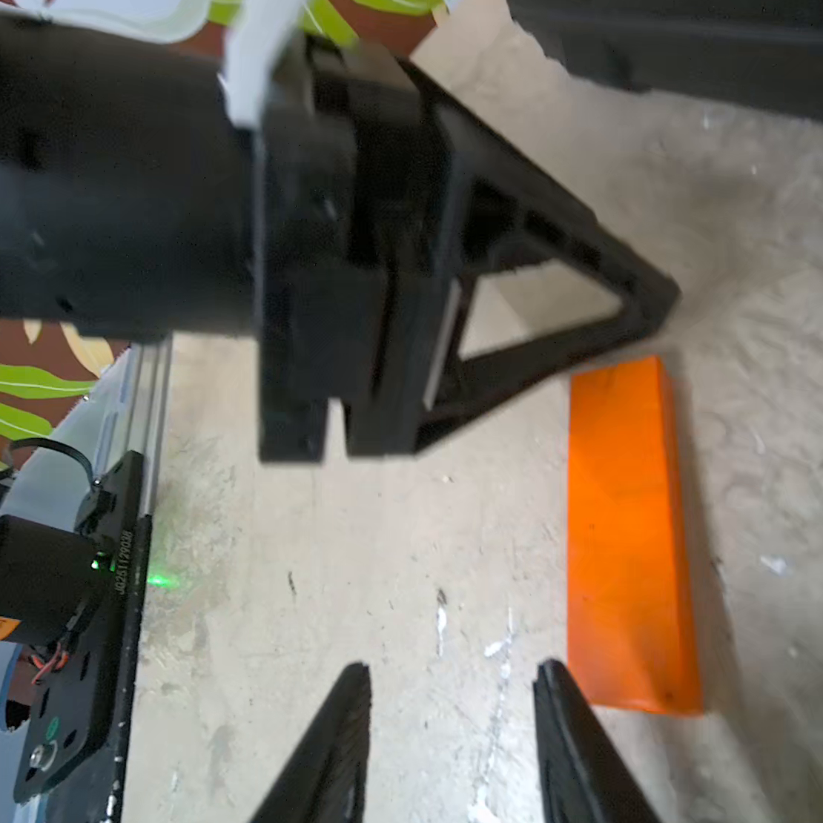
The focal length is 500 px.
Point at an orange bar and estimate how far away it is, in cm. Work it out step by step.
Pixel: (632, 657)
Endpoints: (568, 546), (683, 534)
Apparent size = sqrt((683 - 568)^2 + (546 - 534)^2) = 116 px
Real size ≈ 3.0 cm
Distance = focal length * real size / apparent size = 500 * 3.0 / 116 = 12.9 cm
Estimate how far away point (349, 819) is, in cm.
8.0
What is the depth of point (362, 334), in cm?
9.1
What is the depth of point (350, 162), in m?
0.07
